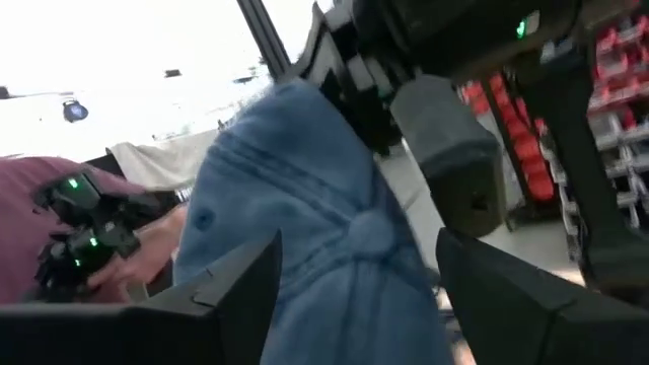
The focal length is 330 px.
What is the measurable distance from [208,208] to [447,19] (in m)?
0.116

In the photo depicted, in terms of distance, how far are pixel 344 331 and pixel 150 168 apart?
2.309m

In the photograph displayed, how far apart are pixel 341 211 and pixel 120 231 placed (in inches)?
19.88

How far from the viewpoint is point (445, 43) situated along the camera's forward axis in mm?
126

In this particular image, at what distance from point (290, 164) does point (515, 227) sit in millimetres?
2869

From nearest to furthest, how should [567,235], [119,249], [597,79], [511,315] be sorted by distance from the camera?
[511,315] < [119,249] < [597,79] < [567,235]

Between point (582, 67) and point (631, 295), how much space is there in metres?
0.308

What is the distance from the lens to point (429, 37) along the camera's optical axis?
124 mm

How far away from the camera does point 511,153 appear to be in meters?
2.424

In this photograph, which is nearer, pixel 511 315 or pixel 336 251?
pixel 511 315

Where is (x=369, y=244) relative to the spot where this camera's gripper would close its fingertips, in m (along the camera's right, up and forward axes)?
(0.004, -0.002, 0.001)

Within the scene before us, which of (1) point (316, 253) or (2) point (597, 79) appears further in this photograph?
(2) point (597, 79)

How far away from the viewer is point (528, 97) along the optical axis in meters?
0.418

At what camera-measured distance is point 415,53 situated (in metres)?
0.127

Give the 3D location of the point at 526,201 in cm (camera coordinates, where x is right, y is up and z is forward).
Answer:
(153.8, -12.5, 248.5)

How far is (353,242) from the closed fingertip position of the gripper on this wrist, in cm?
0.3

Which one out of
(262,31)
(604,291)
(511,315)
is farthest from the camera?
(262,31)

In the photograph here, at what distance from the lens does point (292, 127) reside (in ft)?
0.433

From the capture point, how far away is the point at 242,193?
0.129 metres

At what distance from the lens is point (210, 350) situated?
56mm

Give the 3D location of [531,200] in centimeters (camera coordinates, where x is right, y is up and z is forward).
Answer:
(155.0, -11.5, 244.2)

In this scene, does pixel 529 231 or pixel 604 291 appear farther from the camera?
pixel 529 231

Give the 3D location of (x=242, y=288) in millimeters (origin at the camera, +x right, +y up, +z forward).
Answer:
(-18, -22, 71)

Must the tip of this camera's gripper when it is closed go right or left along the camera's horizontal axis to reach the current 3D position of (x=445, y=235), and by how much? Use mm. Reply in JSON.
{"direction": "right", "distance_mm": 26}

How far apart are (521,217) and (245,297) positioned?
2909mm

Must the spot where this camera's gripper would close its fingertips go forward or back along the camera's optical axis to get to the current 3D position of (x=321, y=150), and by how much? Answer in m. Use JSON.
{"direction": "forward", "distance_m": 0.020}

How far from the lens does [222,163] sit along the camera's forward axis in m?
0.134
